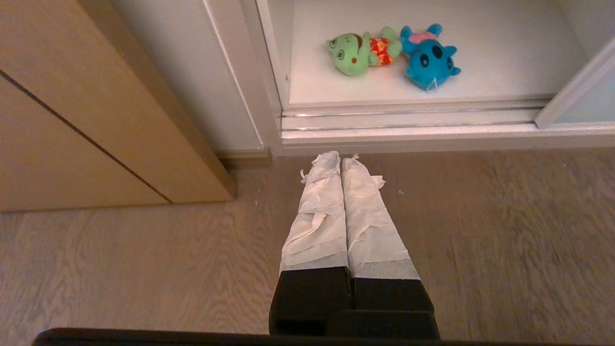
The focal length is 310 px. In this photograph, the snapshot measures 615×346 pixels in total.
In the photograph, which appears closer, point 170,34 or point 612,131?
point 170,34

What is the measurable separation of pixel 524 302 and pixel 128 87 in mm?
836

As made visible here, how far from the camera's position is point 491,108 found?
786 mm

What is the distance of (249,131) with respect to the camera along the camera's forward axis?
72.5 centimetres

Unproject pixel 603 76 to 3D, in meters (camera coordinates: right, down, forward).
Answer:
(0.596, -0.205, 0.619)

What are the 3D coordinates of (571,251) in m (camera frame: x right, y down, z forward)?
(0.595, 0.165, 0.693)

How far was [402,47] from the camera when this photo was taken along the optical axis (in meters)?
0.794

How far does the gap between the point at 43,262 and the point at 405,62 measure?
42.61 inches

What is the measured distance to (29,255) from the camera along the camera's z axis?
0.794 m

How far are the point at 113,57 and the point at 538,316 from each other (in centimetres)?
87.7

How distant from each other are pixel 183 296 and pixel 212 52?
0.539 m

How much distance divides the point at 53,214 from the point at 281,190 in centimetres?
62.3

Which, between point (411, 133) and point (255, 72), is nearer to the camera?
point (255, 72)

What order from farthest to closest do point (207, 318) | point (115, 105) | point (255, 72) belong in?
point (207, 318) → point (255, 72) → point (115, 105)

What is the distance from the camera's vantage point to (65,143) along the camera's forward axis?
0.530m

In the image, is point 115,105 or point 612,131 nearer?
point 115,105

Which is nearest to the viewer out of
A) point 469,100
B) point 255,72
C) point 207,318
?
point 255,72

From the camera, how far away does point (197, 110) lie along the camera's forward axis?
0.640 m

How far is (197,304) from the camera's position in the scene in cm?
70.6

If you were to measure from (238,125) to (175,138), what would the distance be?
194 mm

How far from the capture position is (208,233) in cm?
77.6

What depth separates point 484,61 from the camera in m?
0.836

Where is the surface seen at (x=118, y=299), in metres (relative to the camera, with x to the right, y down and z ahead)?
(-0.445, 0.285, 0.727)
